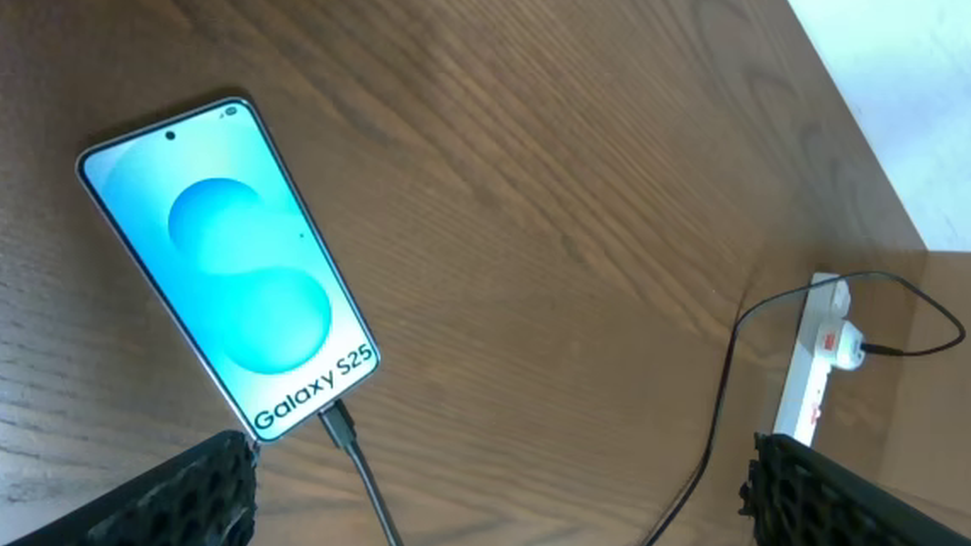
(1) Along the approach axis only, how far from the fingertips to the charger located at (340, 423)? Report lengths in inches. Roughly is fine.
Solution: 6 inches
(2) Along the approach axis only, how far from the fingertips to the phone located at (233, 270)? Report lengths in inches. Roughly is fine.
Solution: 6 inches
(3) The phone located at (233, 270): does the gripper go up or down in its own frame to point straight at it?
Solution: Down
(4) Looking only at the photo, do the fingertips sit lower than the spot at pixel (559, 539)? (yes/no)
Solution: No
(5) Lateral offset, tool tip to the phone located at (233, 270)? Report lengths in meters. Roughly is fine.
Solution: 0.12 meters to the left
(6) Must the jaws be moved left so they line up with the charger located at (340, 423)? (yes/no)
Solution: Yes
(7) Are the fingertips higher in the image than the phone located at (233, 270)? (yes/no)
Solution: No
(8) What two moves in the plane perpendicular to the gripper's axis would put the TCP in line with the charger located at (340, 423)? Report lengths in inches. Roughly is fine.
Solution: 3 inches to the left and 5 inches down
